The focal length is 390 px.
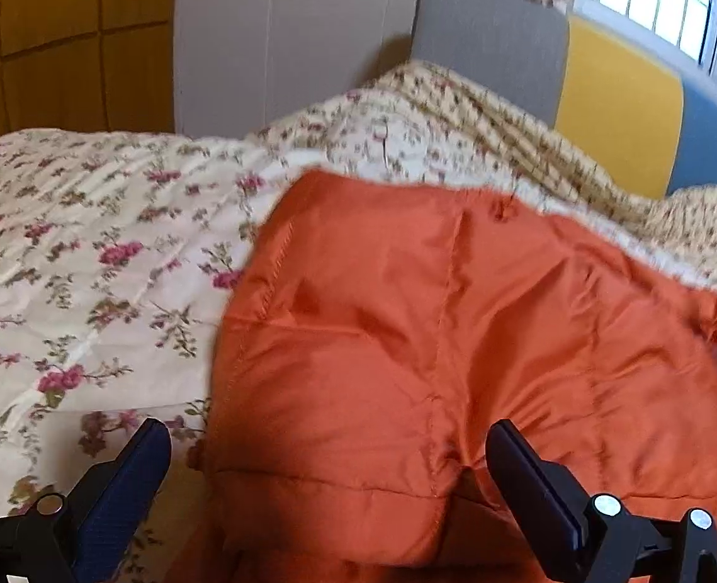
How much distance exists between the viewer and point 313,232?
0.162 m

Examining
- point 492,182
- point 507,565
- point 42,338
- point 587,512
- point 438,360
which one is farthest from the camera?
point 492,182

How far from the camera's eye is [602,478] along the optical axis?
108 millimetres

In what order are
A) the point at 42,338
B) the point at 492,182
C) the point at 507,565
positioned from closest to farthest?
the point at 507,565, the point at 42,338, the point at 492,182

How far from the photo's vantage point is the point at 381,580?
9.1cm

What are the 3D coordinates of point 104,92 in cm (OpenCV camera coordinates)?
(-83.1, -69.0, 96.9)

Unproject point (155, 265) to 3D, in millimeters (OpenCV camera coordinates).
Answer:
(-124, -18, 216)

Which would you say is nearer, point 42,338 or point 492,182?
point 42,338

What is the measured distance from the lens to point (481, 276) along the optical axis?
167 millimetres

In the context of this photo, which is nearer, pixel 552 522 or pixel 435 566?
pixel 552 522

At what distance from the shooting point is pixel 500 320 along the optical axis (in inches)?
6.14

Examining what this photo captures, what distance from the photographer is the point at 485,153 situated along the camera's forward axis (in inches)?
33.57

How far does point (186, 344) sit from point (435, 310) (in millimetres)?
118

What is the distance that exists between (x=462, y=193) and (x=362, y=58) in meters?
1.156

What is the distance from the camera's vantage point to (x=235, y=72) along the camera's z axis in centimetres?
127.8

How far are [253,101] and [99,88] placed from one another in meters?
0.596

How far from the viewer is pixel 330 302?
0.463 ft

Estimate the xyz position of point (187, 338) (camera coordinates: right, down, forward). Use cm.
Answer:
(-8.4, 2.3, 17.7)

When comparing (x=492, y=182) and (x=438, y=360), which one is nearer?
(x=438, y=360)

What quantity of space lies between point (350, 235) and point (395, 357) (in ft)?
0.188

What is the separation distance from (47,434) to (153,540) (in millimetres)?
72

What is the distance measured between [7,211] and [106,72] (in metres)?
1.076

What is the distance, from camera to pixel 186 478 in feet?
0.405
